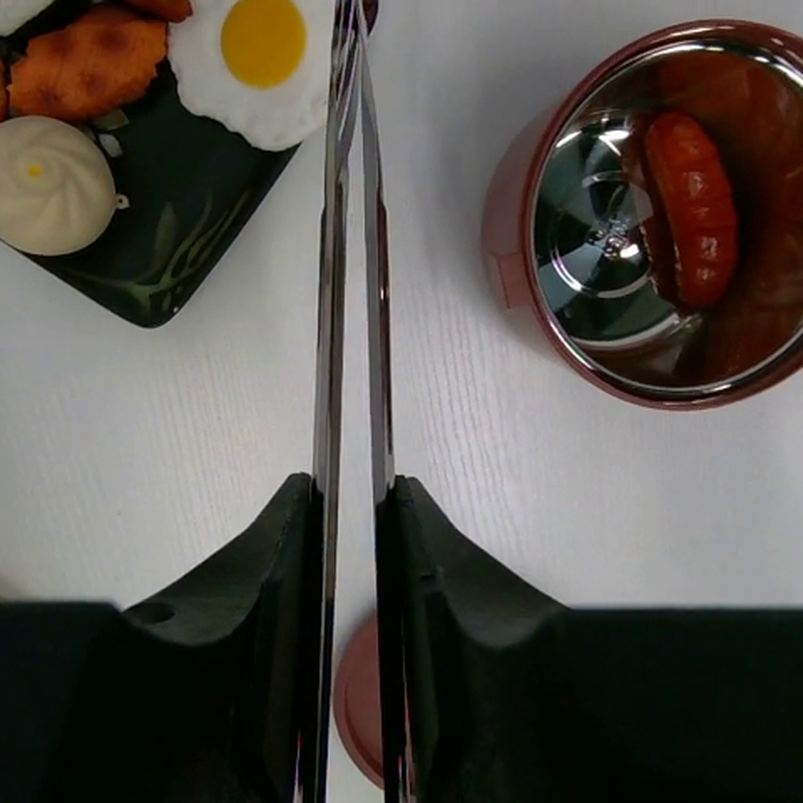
### Judging by the picture, is the red sausage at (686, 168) right of the gripper or left of it? Return JSON.
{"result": "right"}

### which way from the gripper is the white egg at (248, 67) in the image, left or right? Return JSON.
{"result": "left"}

### Is advancing the gripper 40 cm enough to take its fingertips past the white egg? Return JSON.
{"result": true}

### Is 40 cm forward too far, in the sense that the gripper's fingertips would go past the red sausage? Return JSON.
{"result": true}

